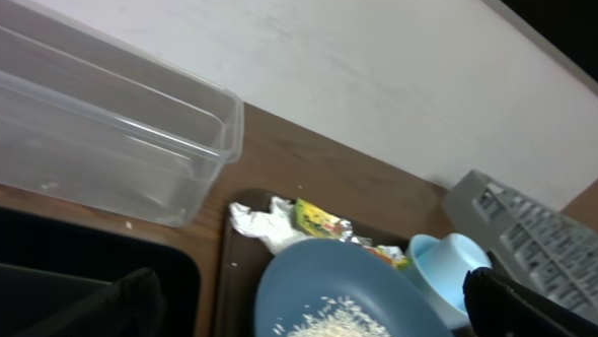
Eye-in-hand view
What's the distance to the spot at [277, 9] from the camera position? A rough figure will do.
It's roughly 53 cm from the lens.
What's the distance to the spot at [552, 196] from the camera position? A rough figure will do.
It's roughly 90 cm from the lens.
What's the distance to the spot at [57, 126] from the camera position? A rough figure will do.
It's roughly 23 cm from the lens.
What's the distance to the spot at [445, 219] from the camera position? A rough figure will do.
It's roughly 66 cm from the lens.
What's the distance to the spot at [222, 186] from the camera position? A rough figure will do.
It's roughly 39 cm from the lens.
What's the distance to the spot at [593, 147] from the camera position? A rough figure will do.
It's roughly 81 cm from the lens.
